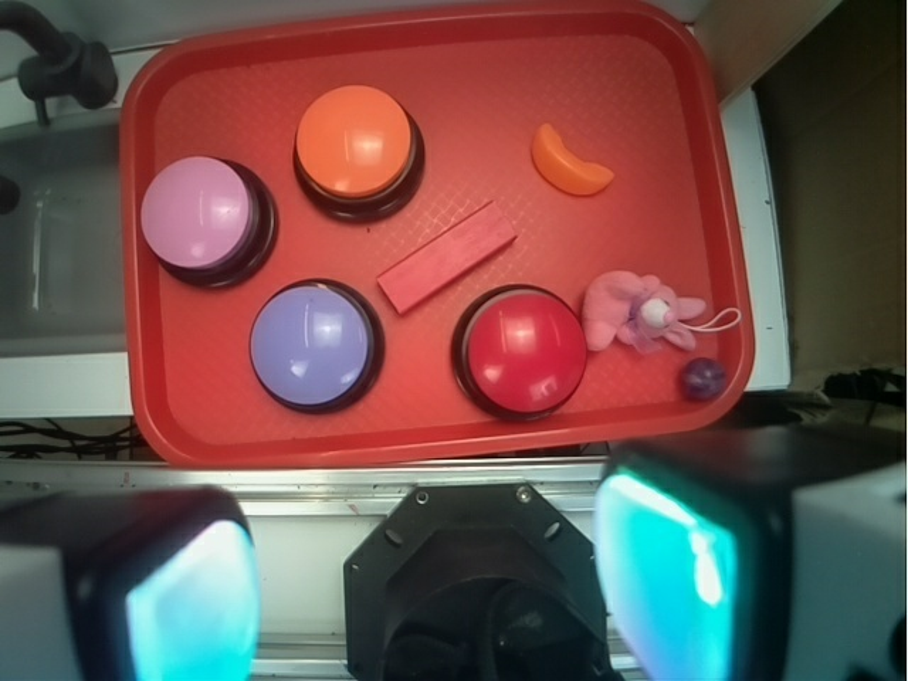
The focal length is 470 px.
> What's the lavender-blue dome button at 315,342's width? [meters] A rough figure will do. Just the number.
0.07
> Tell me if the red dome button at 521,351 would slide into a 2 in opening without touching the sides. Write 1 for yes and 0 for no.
0
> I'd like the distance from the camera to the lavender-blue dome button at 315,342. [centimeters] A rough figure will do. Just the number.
27
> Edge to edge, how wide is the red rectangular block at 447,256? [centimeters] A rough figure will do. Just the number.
3
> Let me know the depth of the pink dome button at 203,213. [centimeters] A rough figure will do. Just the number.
28
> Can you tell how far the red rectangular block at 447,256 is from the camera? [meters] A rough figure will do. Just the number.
0.30
